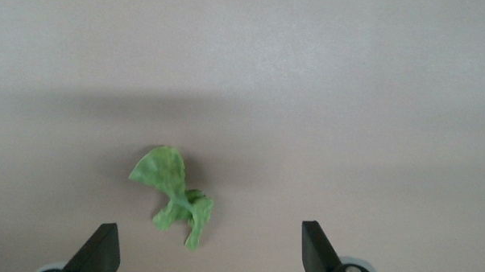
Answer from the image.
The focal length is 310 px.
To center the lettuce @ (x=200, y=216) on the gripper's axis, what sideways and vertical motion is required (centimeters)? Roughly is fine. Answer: left by 2 cm, then down by 8 cm
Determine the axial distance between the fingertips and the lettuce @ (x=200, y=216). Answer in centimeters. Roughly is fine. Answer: 18 cm
